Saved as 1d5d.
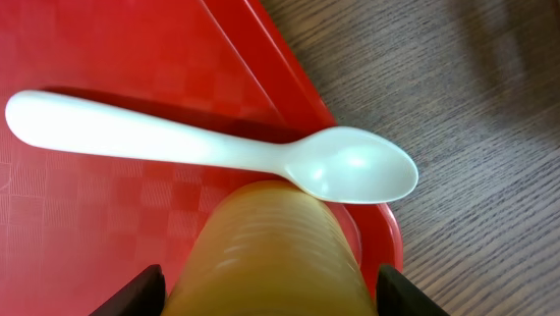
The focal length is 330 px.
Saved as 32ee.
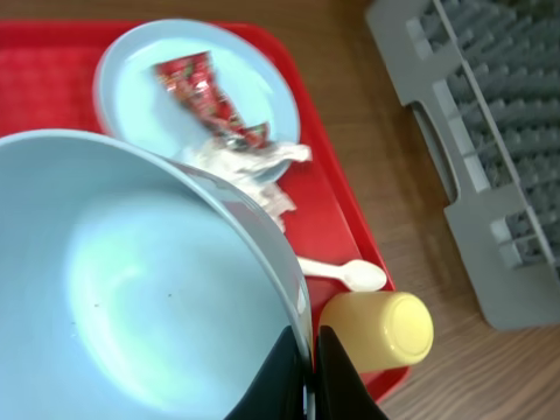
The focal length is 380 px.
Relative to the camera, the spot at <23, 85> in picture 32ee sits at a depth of 31 centimeters.
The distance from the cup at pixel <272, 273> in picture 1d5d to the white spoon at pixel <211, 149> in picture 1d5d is 6 centimeters.
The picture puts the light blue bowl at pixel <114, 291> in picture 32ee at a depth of 15 centimeters.
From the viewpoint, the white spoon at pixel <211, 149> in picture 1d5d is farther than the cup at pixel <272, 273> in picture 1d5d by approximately 5 centimeters.
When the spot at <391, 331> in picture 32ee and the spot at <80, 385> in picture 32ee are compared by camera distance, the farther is the spot at <391, 331> in picture 32ee.
